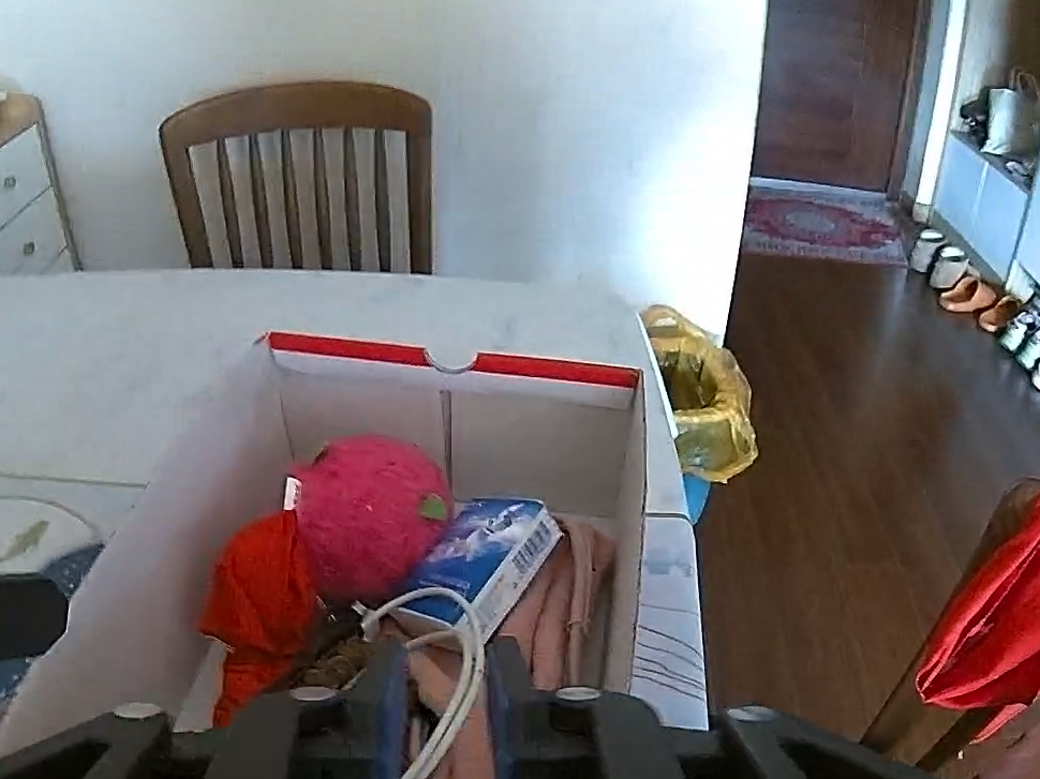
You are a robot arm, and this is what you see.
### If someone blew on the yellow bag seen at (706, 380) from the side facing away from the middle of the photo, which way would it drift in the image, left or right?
left

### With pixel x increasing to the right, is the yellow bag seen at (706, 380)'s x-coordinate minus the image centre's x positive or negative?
positive

